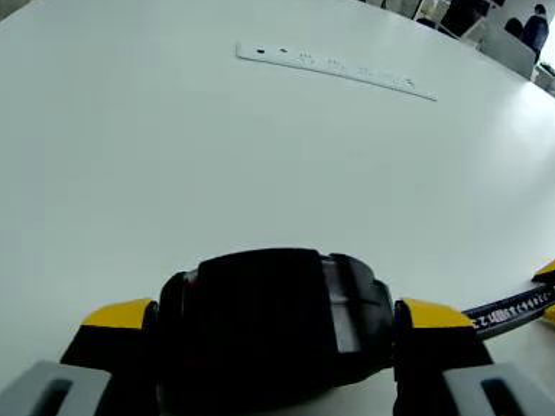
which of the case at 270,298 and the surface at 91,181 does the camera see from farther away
It's the surface at 91,181.
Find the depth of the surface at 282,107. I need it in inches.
Around 10.8 inches.
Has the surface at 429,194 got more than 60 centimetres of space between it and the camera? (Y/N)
N.
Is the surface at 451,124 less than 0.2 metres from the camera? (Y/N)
N.
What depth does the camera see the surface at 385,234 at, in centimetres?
It's 20.8 centimetres away.
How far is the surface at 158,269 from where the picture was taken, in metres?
0.156 metres.
